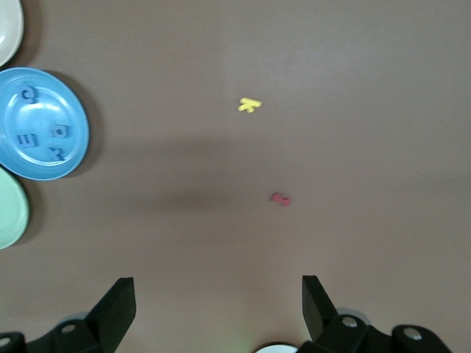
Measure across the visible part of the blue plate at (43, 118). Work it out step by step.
Actual size: about 19.4 cm
Edges: (44, 72), (44, 179)
Size in pixels = 179 - 72 = 107 px
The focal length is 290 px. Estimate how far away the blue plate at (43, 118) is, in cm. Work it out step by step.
Distance from the camera = focal length * actual size / size in pixels = 290 * 19.4 / 107 = 52.6 cm
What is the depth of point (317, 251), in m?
0.571
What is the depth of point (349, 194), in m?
0.536
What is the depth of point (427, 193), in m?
0.528
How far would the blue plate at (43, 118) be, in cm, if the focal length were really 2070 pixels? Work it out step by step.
Distance from the camera = focal length * actual size / size in pixels = 2070 * 19.4 / 107 = 375.3 cm
